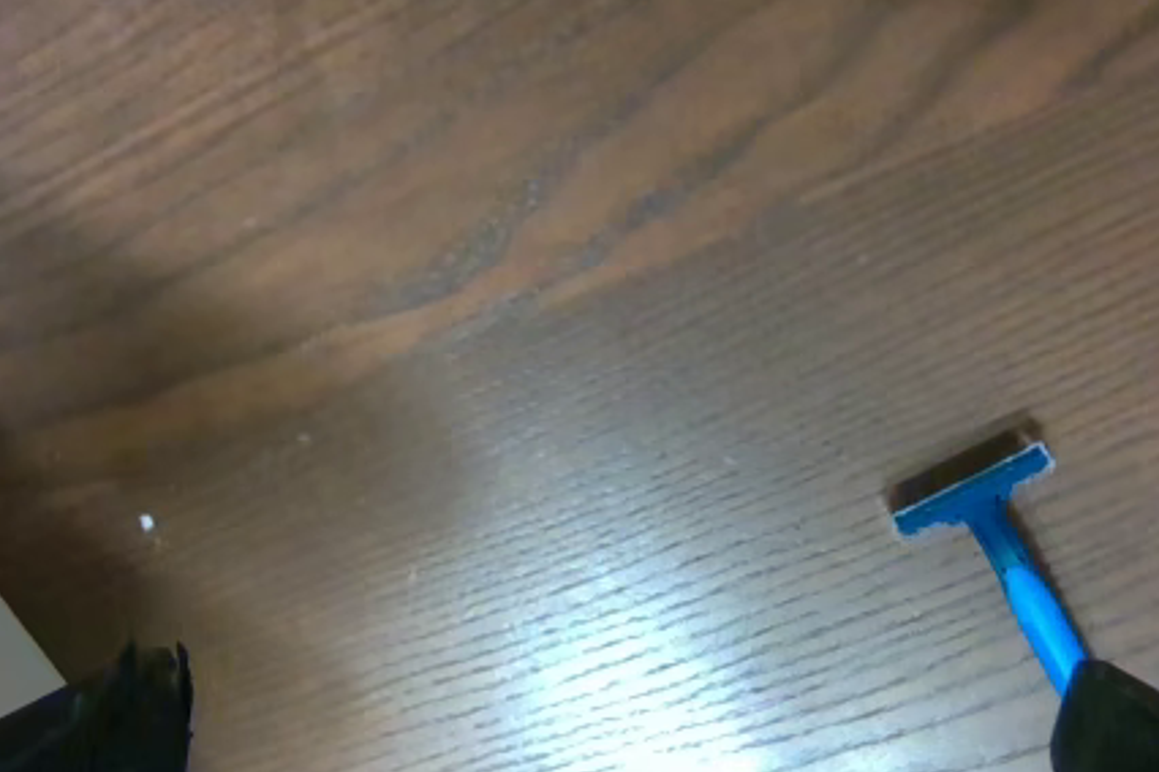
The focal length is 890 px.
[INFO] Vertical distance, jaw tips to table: 0.15 m
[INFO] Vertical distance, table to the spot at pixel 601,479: 0.00 m
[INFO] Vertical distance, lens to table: 0.23 m
